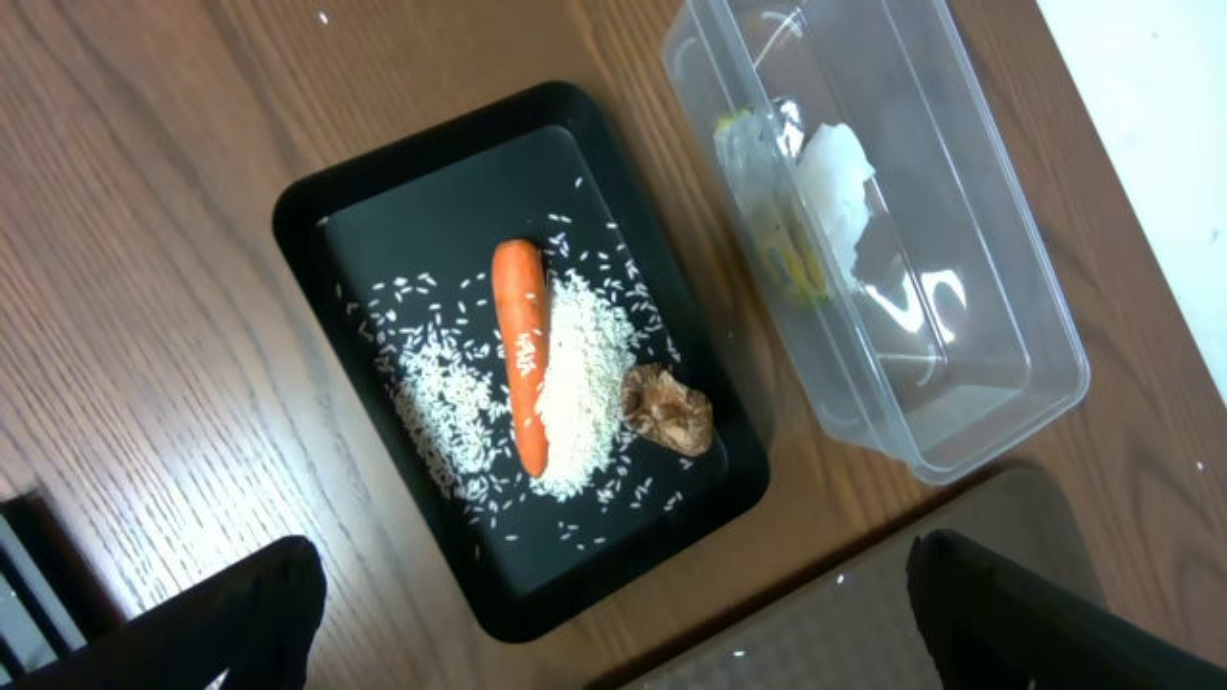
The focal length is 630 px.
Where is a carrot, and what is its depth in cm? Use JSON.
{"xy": [518, 275], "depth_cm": 35.3}
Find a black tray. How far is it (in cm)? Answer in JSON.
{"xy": [407, 211], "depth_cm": 36.3}
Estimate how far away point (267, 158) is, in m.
0.349
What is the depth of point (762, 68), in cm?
42.5
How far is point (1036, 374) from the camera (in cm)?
37.8
